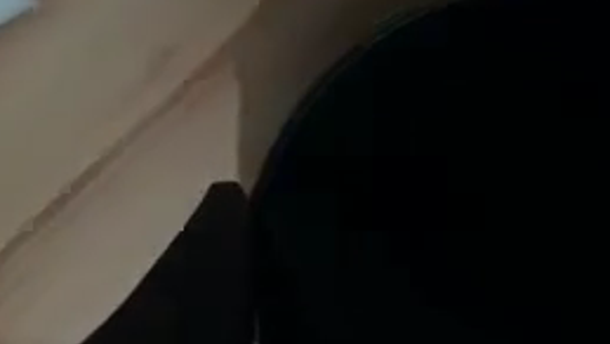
Operator: Camera distance of the spot at pixel (133, 321)?
A. 2.6 inches B. 0.7 inches C. 1.4 inches
Robot: A
Operator: Which sits in front relative to the camera, the black cup located at (533, 196) or the spot at pixel (163, 142)?
A. the black cup located at (533, 196) B. the spot at pixel (163, 142)
Robot: A
Operator: Which is the far one, the spot at pixel (239, 208) or the spot at pixel (109, 107)?
A. the spot at pixel (109, 107) B. the spot at pixel (239, 208)
Robot: A
Operator: How much is the distance from the spot at pixel (163, 142) to the black cup located at (533, 196)?
A. 6.7 inches B. 14.0 inches C. 4.6 inches D. 9.7 inches
Robot: A
Operator: quick check: the spot at pixel (62, 265) or the spot at pixel (151, 328) closer to cam?
A. the spot at pixel (62, 265) B. the spot at pixel (151, 328)
Robot: B
Operator: how far is it the spot at pixel (239, 208) to the spot at pixel (62, 265)
A. 4.5 inches B. 19.4 inches C. 9.3 inches D. 40.4 inches
Robot: C
Operator: Give me the depth of the spot at pixel (182, 340).
A. 9.4 inches B. 4.9 inches C. 1.3 inches D. 2.5 inches
Robot: D
